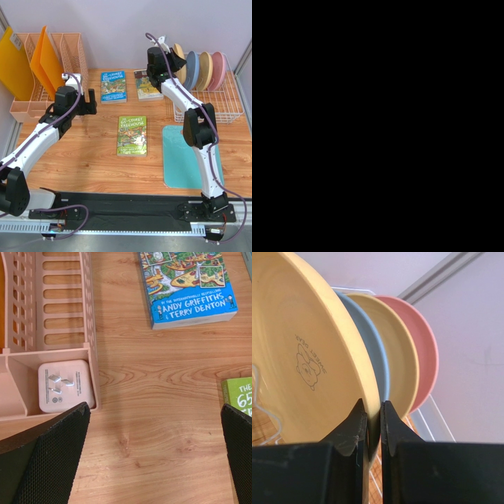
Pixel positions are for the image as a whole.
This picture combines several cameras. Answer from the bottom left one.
[request] Is the peach file organizer at (23, 331) still farther away than 0.2 m along the line the tool tip is pointing?
[reply] no
[request] Operator question: is the peach file organizer at (23, 331) on the right of the gripper?
[reply] no
